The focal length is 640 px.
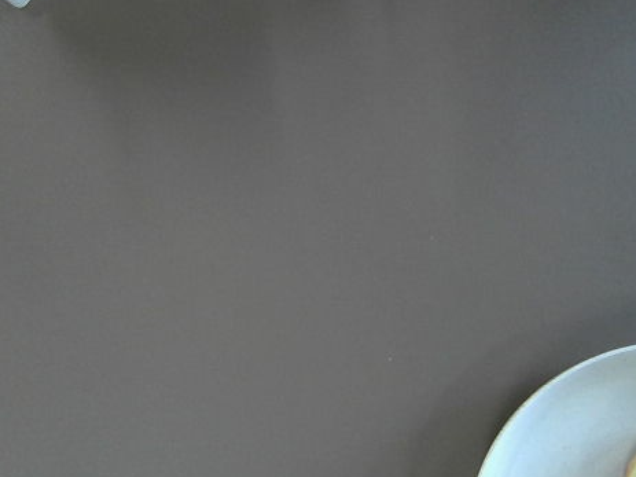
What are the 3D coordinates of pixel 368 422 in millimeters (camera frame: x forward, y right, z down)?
(334, 27, 97)

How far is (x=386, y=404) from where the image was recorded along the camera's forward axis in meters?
0.33

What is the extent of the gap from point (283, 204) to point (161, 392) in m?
0.12

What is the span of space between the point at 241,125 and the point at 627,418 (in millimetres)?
251

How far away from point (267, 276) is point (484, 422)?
0.451ft

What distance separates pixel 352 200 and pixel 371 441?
0.13 metres

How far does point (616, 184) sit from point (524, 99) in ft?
0.21

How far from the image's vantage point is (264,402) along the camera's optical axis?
0.33 metres

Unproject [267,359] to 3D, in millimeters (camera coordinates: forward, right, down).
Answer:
(333, -27, 64)

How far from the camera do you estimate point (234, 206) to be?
33.3 cm

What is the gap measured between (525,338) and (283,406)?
13.2cm

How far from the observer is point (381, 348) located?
0.33 m

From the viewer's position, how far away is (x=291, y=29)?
33.5 centimetres

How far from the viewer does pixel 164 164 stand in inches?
13.09

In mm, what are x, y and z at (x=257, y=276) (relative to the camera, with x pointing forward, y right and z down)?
(333, -32, 20)

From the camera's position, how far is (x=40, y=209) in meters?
0.33

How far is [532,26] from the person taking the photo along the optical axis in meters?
0.34

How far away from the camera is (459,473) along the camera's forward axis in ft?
1.10
